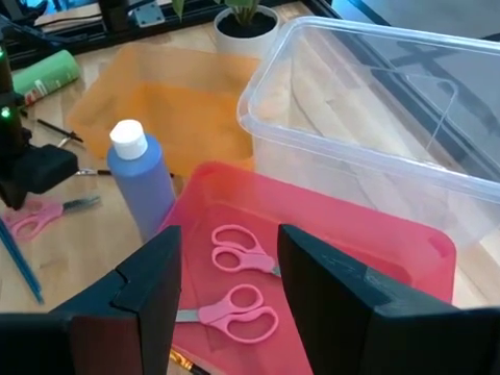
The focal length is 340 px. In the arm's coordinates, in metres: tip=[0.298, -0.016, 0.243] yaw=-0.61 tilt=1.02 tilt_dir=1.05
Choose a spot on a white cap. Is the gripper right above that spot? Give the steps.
White cap: pixel (128, 139)
Spot straight below the gripper: (255, 373)
Gap right in the image ≈ -0.084 m
Gap up in the image ≈ 0.144 m
Image right, in the arm's axes = (cos(yaw), sin(yaw)) = (cos(-0.61), sin(-0.61)) = (0.820, -0.573)
Image up, in the arm's axes = (-sin(yaw), cos(yaw)) = (0.573, 0.820)
Move = gap right × image right + gap up × image up = -0.084 × (0.820, -0.573) + 0.144 × (0.573, 0.820) = (0.014, 0.166) m
Target = tip + move = (0.298, -0.016) + (0.014, 0.166) = (0.312, 0.150) m
Distance to move = √(0.014² + 0.166²) = 0.167 m
Lined up (within 0.02 m)? 0.167 ≥ 0.02, so no
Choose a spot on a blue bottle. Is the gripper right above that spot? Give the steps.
Blue bottle: pixel (135, 160)
Spot straight below the gripper: (255, 373)
Gap right in the image ≈ -0.084 m
Gap up in the image ≈ 0.139 m
Image right, in the arm's axes = (cos(yaw), sin(yaw)) = (cos(-0.61), sin(-0.61)) = (0.820, -0.573)
Image up, in the arm's axes = (-sin(yaw), cos(yaw)) = (0.573, 0.820)
Move = gap right × image right + gap up × image up = -0.084 × (0.820, -0.573) + 0.139 × (0.573, 0.820) = (0.011, 0.162) m
Target = tip + move = (0.298, -0.016) + (0.011, 0.162) = (0.309, 0.146) m
Distance to move = √(0.011² + 0.162²) = 0.162 m
Lined up (within 0.02 m)? 0.162 ≥ 0.02, so no
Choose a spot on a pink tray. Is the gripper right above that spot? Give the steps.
Pink tray: pixel (230, 196)
Spot straight below the gripper: (255, 373)
Gap right in the image ≈ -0.012 m
Gap up in the image ≈ 0.185 m
Image right, in the arm's axes = (cos(yaw), sin(yaw)) = (cos(-0.61), sin(-0.61)) = (0.820, -0.573)
Image up, in the arm's axes = (-sin(yaw), cos(yaw)) = (0.573, 0.820)
Move = gap right × image right + gap up × image up = -0.012 × (0.820, -0.573) + 0.185 × (0.573, 0.820) = (0.096, 0.159) m
Target = tip + move = (0.298, -0.016) + (0.096, 0.159) = (0.394, 0.143) m
Distance to move = √(0.096² + 0.159²) = 0.186 m
Lined up (within 0.02 m)? 0.186 ≥ 0.02, so no
